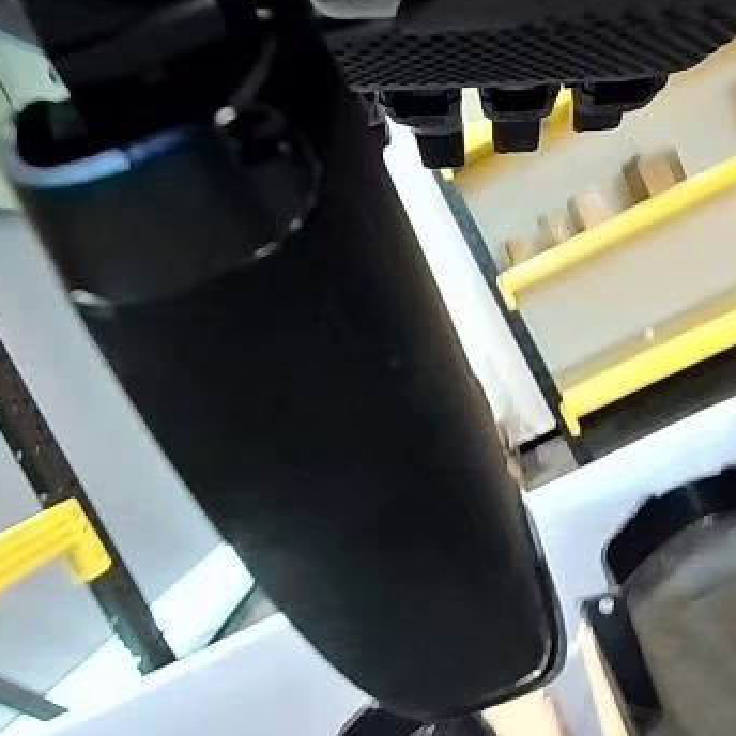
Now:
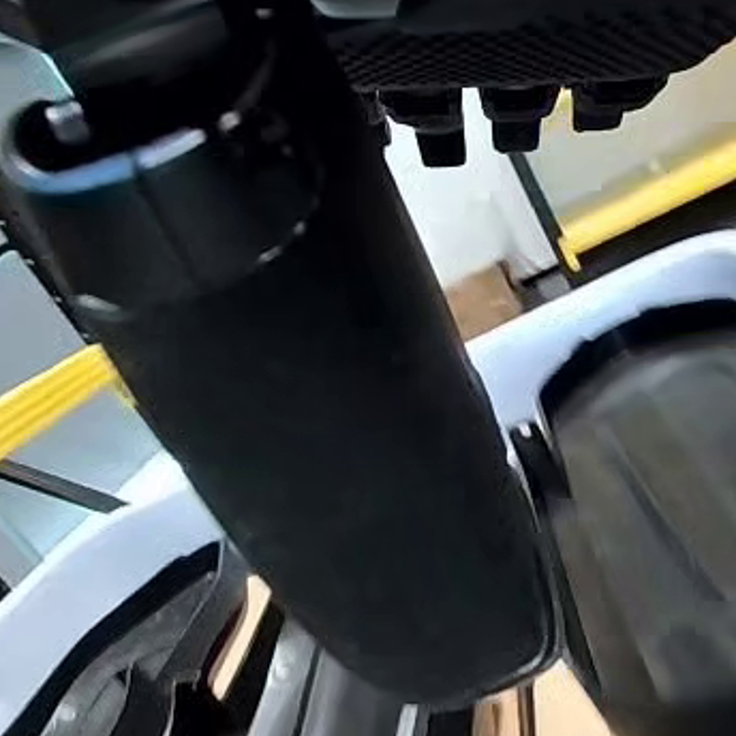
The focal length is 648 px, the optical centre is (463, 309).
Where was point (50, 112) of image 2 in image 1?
on the gripper
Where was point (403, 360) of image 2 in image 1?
on the gripper
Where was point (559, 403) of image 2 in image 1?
[630, 571]
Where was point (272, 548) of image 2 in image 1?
on the gripper
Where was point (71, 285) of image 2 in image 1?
on the gripper
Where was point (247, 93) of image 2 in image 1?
on the gripper
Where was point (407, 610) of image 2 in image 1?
on the gripper
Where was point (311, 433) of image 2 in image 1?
on the gripper
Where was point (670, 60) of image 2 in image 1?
on the gripper
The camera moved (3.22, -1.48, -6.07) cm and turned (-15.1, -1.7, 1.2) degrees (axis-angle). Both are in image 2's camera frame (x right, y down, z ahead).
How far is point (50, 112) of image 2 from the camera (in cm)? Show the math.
In image 1: it moves with the camera, so can't triangulate
Depth ≈ 5.4 cm
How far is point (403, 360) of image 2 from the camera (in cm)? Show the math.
In image 1: it moves with the camera, so can't triangulate
Depth ≈ 6.3 cm
